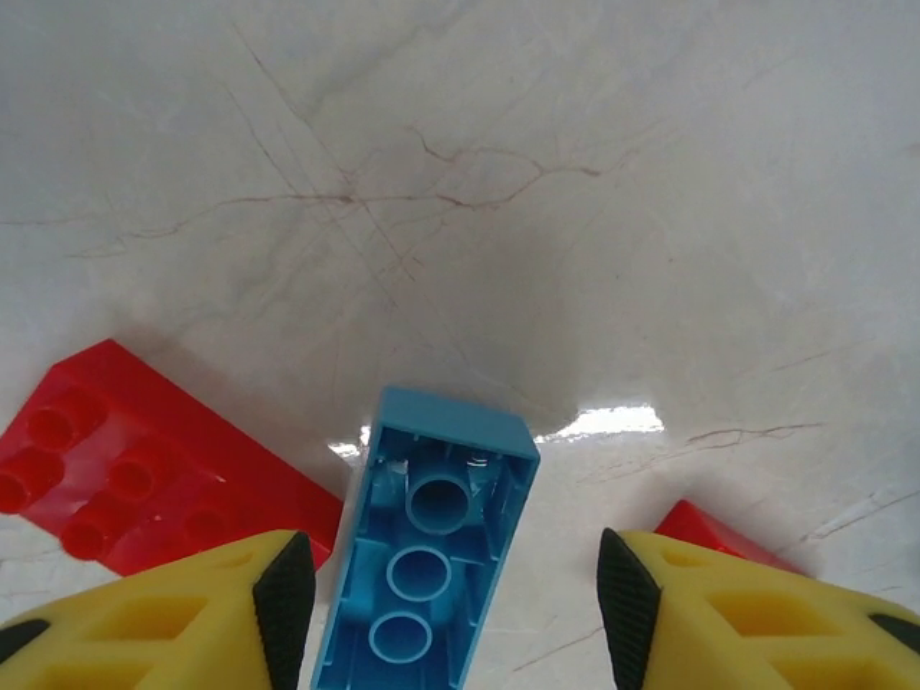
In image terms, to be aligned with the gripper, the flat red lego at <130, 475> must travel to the right.
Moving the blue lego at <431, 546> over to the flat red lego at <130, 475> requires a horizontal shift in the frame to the left.
